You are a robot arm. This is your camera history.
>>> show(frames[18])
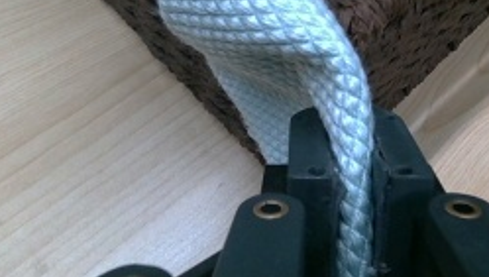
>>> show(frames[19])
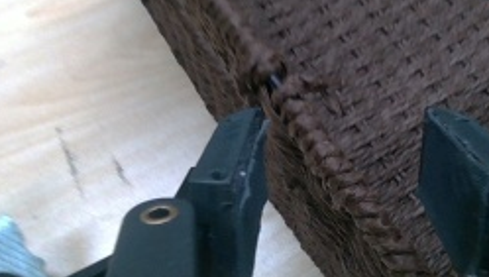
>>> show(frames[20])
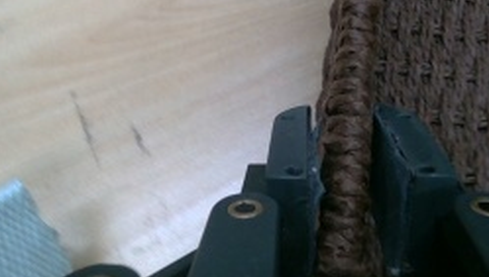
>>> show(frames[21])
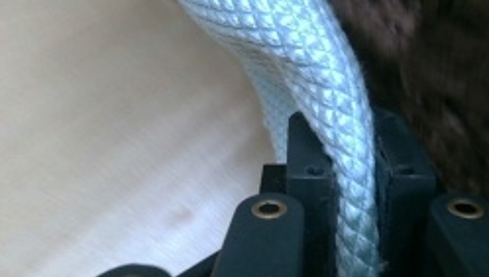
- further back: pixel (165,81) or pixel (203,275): Pixel (165,81).
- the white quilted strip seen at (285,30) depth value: 84mm.
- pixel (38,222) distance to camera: 158mm.
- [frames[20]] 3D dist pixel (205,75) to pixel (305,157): 144mm.
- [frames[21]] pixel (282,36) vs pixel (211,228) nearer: Pixel (282,36).
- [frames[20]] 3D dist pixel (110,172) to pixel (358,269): 149mm.
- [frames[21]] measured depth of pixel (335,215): 81mm.
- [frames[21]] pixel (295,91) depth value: 90mm.
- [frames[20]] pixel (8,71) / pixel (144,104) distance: 72mm.
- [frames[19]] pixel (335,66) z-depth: 236mm.
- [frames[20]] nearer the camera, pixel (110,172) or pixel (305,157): Pixel (305,157).
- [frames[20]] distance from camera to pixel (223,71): 220mm.
